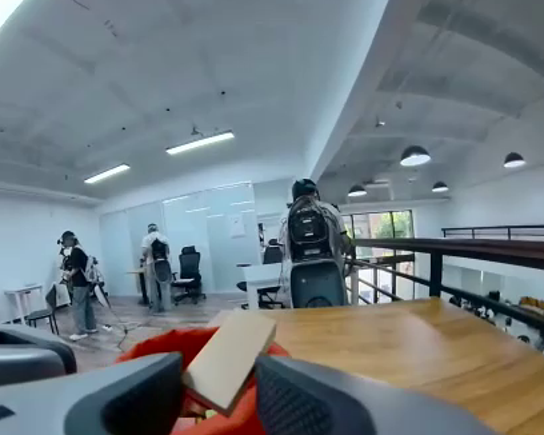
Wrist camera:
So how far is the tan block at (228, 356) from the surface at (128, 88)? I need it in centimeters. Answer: 358.4 centimeters.
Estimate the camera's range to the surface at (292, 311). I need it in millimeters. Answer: 797 millimeters.
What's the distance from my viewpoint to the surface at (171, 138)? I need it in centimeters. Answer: 376.3 centimeters.
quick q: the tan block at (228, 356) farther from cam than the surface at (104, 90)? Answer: No.
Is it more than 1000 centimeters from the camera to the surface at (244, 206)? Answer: No.
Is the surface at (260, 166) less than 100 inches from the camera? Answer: No.
